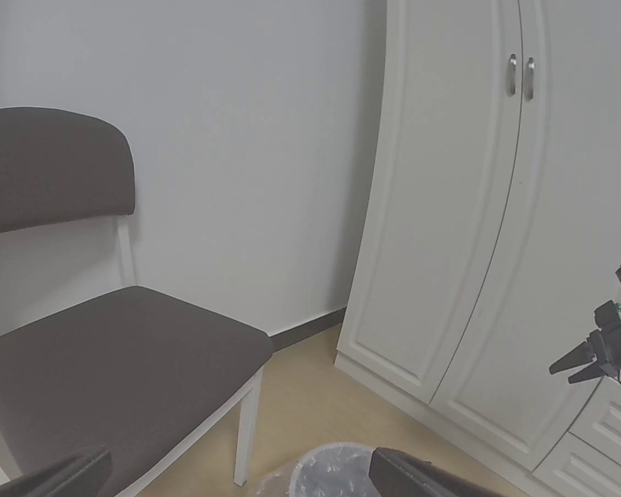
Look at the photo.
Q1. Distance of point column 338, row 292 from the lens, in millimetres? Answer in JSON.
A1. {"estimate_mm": 1415}

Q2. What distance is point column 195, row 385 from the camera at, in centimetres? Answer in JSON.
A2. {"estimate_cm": 29.9}

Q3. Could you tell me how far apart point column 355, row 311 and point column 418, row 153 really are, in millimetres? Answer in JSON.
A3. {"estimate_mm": 551}

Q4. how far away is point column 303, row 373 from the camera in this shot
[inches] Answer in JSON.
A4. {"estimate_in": 40.5}

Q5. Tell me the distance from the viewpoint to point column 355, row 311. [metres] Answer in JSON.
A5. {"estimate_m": 1.020}

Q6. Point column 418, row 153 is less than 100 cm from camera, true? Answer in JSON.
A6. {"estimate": true}

